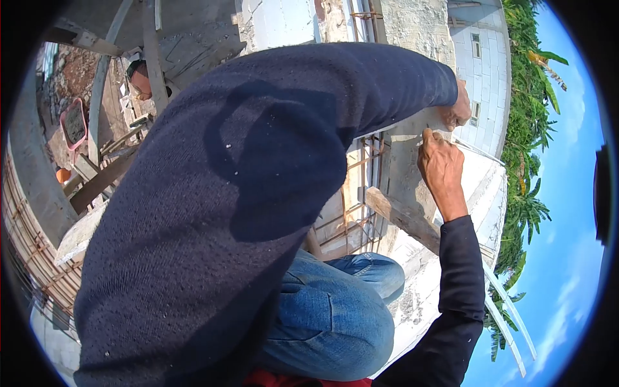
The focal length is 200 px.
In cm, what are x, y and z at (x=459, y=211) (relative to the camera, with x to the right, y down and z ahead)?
(25.1, 2.7, 25.7)

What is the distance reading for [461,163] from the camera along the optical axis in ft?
0.83

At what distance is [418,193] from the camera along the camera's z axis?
0.45m

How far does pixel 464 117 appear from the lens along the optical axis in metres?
0.23

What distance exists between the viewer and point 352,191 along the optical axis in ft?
2.30

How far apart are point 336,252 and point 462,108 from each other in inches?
27.79

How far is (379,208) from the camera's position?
56.7cm

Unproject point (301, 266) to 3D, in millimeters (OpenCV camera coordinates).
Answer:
(-6, 79, 213)

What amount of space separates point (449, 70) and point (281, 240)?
0.27 metres

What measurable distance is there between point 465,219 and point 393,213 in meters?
0.27

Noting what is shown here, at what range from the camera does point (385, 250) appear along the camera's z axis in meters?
0.86

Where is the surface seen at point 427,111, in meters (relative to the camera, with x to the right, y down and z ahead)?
(0.250, -0.175, 0.331)

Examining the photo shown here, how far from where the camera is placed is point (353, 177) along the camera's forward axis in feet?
2.19

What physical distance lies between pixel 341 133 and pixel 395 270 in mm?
368

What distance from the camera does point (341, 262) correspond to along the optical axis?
1.522 ft

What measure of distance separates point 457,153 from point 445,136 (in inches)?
3.43

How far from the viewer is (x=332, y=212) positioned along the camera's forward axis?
2.231 ft

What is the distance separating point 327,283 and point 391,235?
2.275ft
